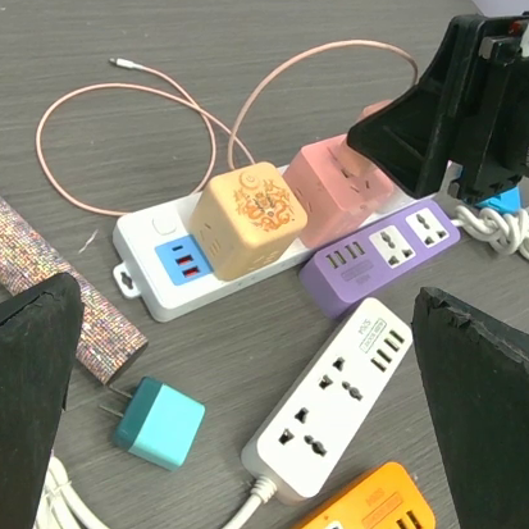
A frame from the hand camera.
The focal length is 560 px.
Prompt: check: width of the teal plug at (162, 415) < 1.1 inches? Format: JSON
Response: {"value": false}

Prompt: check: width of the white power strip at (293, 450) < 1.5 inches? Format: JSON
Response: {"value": false}

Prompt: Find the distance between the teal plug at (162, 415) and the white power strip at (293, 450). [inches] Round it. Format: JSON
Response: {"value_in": 3}

